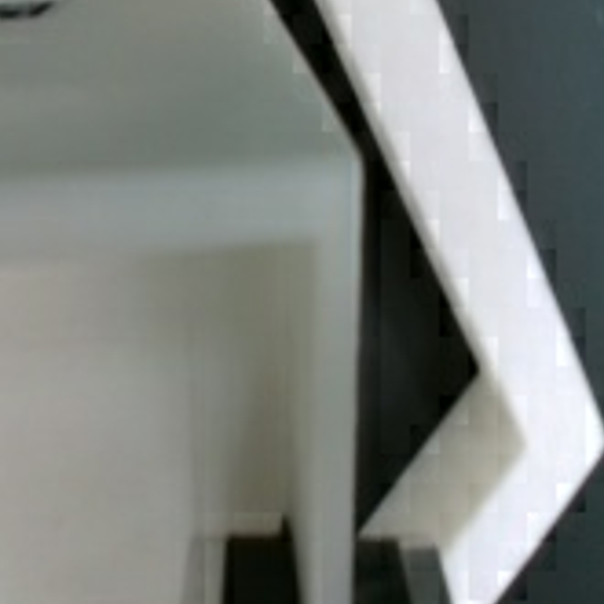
Let me know the depth of the spot at pixel (408, 16).
5.7 in.
What is the depth value of the spot at pixel (521, 580)?
8.8 in.
what is distance of the spot at pixel (572, 463) to the camera
7.1 in.
At what distance from the camera does the spot at pixel (499, 463) appear?
7.1 in.
From the camera's viewpoint, is the spot at pixel (400, 144) closer in than the spot at pixel (367, 294)?
Yes.
Under 10 in from the camera, the spot at pixel (477, 173)?
Yes.
I'm wondering how far the spot at pixel (367, 294) is from the spot at pixel (499, 463).
1.9 in.
